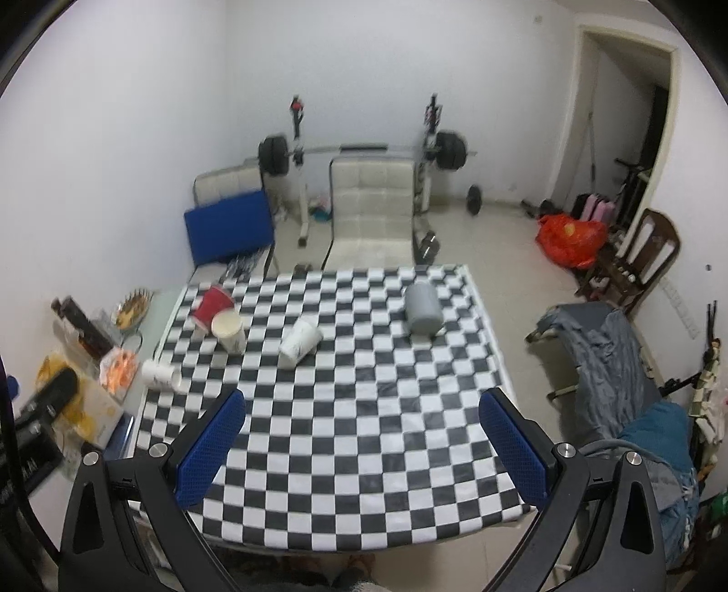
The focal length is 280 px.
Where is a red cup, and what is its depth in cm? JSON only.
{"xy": [211, 303], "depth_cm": 64.6}
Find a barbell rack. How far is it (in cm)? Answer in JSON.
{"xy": [364, 147], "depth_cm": 179.1}
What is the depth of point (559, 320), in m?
1.211
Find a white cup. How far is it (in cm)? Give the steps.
Location: (300, 342)
Edges: (287, 335), (310, 353)
Apparent size = √((310 - 287)² + (353 - 335)²) = 29 px
Actual size ≈ 6.4 cm
Depth = focal length × actual size / apparent size = 280 × 6.4 / 29 = 61.8 cm
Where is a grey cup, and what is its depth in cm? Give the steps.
Location: (422, 310)
Edges: (420, 280), (426, 336)
Apparent size = √((426 - 420)² + (336 - 280)²) = 56 px
Actual size ≈ 13.3 cm
Depth = focal length × actual size / apparent size = 280 × 13.3 / 56 = 66.5 cm
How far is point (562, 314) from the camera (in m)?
1.241
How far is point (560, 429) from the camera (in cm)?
111.5
